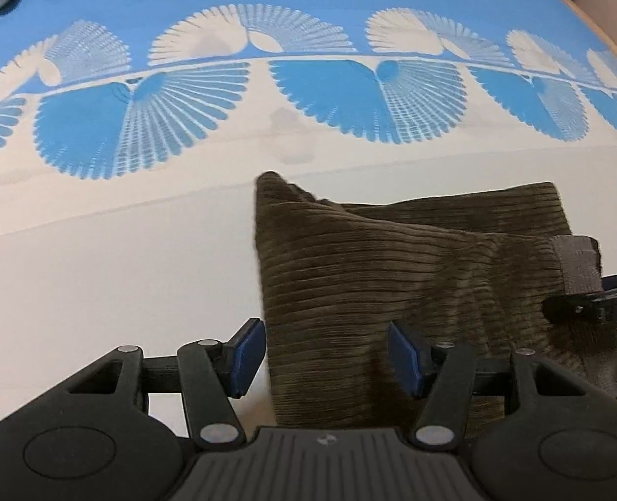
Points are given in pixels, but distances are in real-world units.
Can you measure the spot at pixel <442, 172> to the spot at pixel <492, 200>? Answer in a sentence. The straight-line distance between the spot at pixel <442, 172> and the spot at pixel <492, 200> is 8.6 centimeters.
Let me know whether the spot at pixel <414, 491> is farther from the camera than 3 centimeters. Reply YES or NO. YES
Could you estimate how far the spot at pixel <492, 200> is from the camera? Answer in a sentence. The spot at pixel <492, 200> appears at a camera distance of 29.9 centimeters.
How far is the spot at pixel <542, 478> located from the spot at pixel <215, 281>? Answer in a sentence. The spot at pixel <542, 478> and the spot at pixel <215, 281> are 27.2 centimeters apart.
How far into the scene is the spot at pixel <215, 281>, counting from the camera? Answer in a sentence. Relative to the camera, the spot at pixel <215, 281> sits at a depth of 29.0 centimeters.
